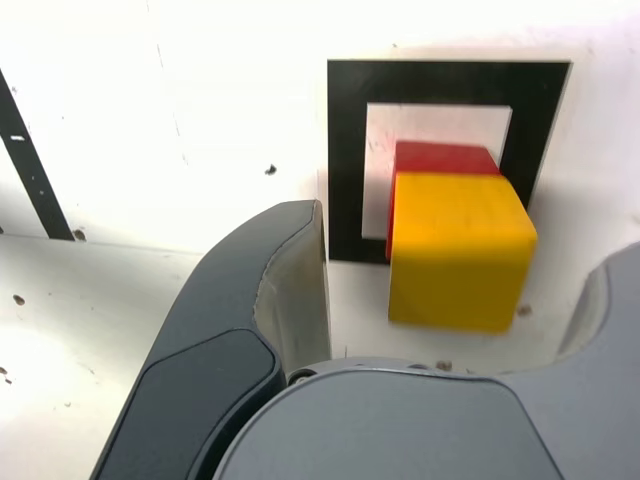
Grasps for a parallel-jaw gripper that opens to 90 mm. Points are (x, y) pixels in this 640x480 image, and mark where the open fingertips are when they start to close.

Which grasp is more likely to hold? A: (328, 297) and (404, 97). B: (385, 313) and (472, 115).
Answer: B

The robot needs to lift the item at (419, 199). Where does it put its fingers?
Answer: [[339, 226], [557, 252]]

